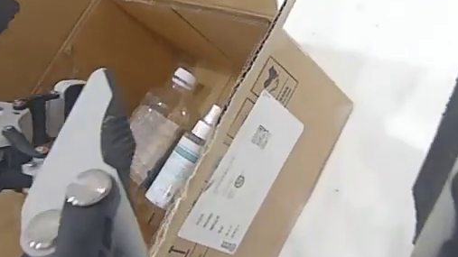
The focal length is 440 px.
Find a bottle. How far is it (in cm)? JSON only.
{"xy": [164, 184], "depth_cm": 49.9}
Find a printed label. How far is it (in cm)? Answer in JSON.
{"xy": [225, 210], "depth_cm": 34.7}
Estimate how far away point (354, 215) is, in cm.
41.1
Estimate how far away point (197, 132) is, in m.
0.522
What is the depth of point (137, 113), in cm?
59.5
